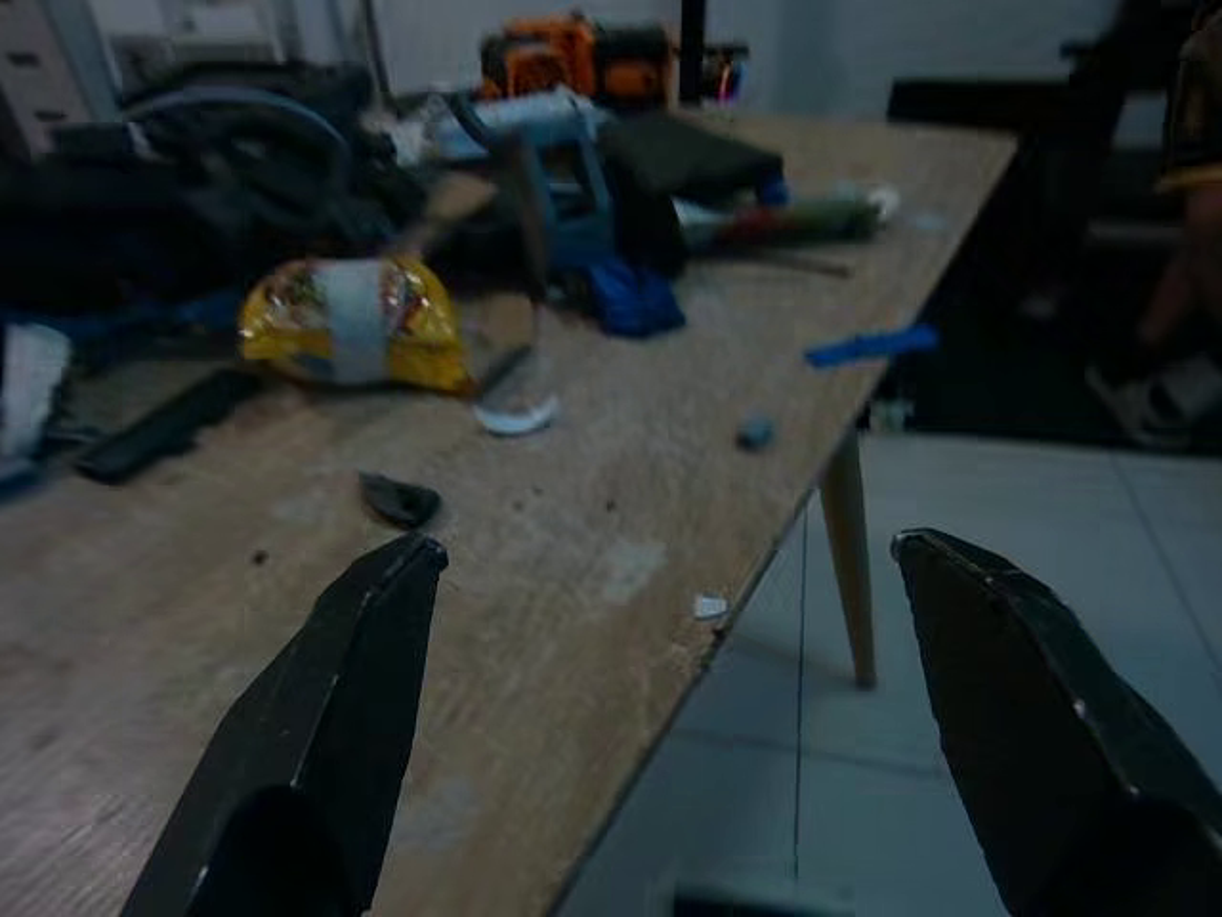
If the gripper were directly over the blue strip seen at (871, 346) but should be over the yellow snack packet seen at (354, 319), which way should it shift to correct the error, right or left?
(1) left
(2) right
1
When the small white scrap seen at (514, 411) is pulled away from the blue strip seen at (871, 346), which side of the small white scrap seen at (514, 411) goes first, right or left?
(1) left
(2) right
1
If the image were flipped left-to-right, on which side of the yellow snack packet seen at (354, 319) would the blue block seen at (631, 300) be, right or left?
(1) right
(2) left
2
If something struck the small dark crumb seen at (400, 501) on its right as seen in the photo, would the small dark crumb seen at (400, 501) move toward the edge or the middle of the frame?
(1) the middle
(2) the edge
2
